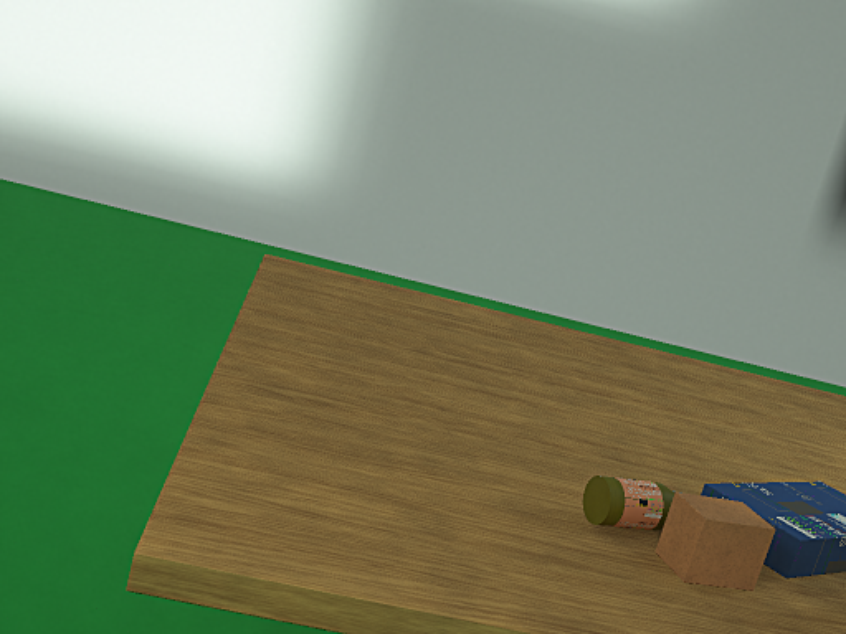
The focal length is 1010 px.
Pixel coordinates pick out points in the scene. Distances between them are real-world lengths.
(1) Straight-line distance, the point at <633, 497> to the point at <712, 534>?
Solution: approx. 3.4 in
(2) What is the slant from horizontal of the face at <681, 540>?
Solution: approx. 90 deg
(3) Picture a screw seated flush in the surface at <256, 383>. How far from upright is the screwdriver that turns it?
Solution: approx. 0 deg
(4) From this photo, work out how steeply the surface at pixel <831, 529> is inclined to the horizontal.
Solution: approx. 1 deg
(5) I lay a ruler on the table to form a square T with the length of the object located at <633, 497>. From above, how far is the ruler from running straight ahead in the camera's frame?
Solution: approx. 20 deg
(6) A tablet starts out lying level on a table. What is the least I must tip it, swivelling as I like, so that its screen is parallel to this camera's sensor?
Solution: approx. 78 deg
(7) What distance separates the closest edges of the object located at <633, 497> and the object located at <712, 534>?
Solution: approx. 1.1 in
